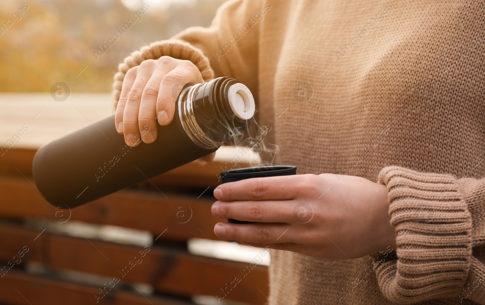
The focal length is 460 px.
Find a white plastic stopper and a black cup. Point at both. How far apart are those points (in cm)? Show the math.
White plastic stopper: at (241, 101), depth ≈ 42.8 cm
Black cup: at (255, 174), depth ≈ 41.5 cm
Difference across the image ≈ 6.8 cm
Depth difference = 42.8 − 41.5 = 1.3 cm
Total distance = √(difference across the image² + depth difference²) = √(6.8² + 1.3²) = 6.9 cm
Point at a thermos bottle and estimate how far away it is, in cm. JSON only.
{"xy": [131, 166], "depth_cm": 48.1}
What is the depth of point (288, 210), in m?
0.394
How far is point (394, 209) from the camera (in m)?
0.397
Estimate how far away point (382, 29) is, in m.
0.512
